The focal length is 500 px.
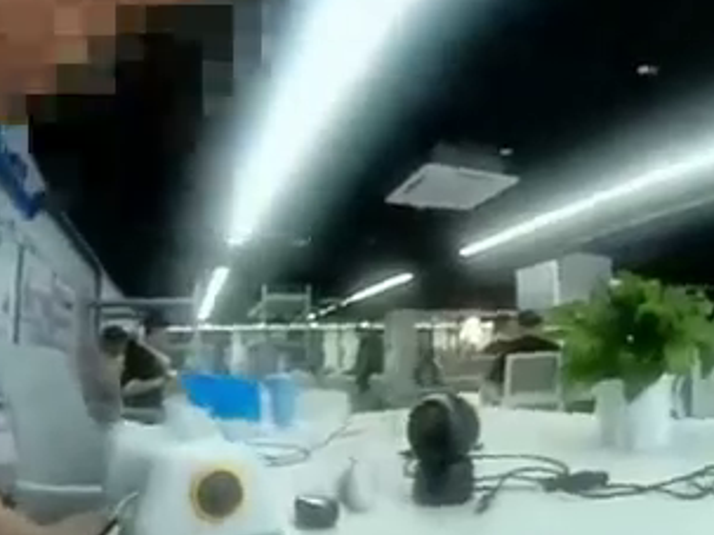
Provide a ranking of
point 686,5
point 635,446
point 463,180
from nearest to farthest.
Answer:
point 635,446 → point 686,5 → point 463,180

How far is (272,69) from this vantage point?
8.708 feet

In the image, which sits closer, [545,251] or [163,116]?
[163,116]

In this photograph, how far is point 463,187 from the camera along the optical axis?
4.011 meters

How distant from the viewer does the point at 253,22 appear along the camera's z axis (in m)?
2.293

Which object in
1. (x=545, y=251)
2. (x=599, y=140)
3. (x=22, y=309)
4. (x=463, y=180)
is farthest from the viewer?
(x=545, y=251)

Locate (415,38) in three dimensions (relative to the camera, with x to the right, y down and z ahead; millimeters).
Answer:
(310, -1247, 2499)

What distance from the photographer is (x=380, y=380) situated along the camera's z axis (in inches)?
208.22

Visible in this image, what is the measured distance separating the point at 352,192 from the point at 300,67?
182.6 cm

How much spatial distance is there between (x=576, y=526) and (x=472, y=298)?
472.4 cm

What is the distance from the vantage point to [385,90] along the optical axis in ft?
9.768

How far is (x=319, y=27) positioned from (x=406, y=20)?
44.8cm

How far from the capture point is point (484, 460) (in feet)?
2.571

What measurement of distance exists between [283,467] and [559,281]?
420.6 cm

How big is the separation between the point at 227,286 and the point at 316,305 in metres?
1.056

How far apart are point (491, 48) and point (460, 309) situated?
305.3 centimetres

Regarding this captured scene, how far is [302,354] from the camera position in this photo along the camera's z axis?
545.2 centimetres

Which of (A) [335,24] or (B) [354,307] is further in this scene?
(B) [354,307]

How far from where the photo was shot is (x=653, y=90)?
8.673ft

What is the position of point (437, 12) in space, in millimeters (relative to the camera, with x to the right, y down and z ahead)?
(397, -1312, 2300)

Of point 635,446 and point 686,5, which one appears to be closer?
point 635,446

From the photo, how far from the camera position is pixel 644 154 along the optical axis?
3338 mm

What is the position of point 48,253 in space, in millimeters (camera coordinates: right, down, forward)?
(-2409, -168, 3376)
